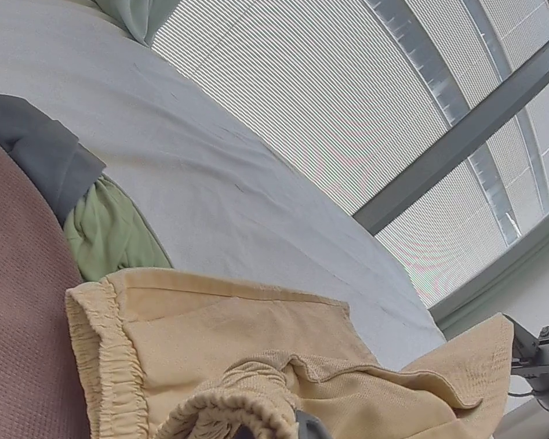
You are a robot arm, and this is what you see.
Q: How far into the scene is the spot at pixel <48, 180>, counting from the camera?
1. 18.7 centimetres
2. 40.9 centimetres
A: 1
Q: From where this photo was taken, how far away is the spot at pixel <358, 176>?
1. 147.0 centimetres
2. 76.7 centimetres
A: 1
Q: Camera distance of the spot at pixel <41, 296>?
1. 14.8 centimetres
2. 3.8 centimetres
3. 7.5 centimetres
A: 1
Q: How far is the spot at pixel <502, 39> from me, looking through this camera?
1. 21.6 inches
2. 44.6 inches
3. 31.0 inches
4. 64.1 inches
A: 2
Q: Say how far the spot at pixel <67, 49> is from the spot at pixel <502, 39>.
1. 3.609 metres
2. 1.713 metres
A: 2
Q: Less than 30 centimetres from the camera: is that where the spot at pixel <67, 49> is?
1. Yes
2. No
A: 2
